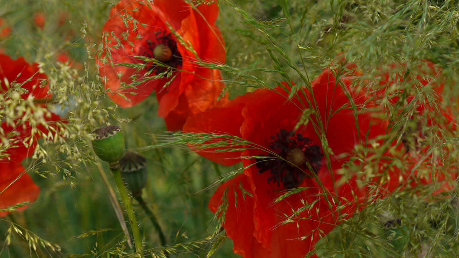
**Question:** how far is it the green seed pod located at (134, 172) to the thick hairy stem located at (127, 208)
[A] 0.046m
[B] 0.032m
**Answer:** [A]

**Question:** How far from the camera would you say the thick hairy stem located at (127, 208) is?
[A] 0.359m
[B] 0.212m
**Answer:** [B]

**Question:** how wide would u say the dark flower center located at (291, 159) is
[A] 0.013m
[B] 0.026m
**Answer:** [B]

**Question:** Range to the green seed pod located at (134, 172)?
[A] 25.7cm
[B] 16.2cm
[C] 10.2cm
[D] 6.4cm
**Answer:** [A]

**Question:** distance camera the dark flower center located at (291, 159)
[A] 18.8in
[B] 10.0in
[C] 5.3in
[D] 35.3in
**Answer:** [B]

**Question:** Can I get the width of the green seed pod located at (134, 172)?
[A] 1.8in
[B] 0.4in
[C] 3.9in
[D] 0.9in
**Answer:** [B]

